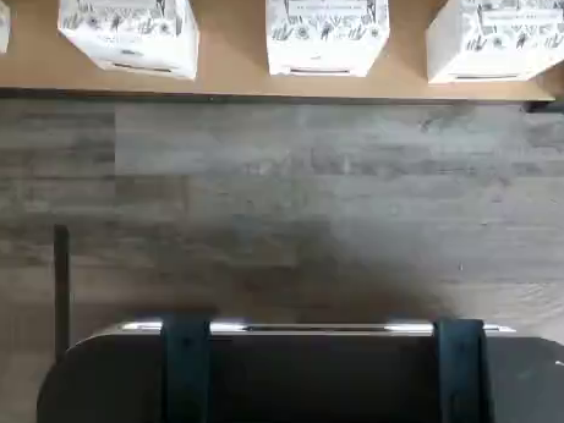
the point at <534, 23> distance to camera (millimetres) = 746
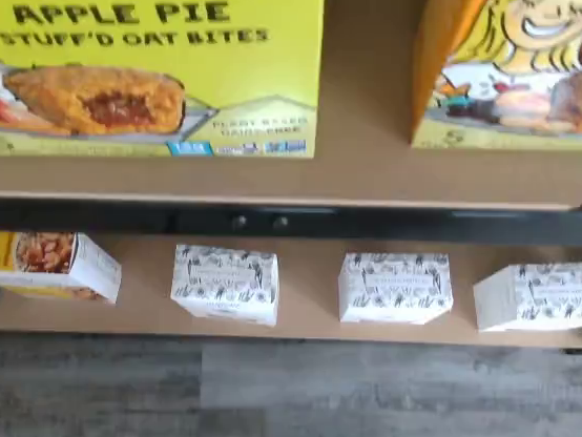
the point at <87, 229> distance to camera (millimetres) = 342
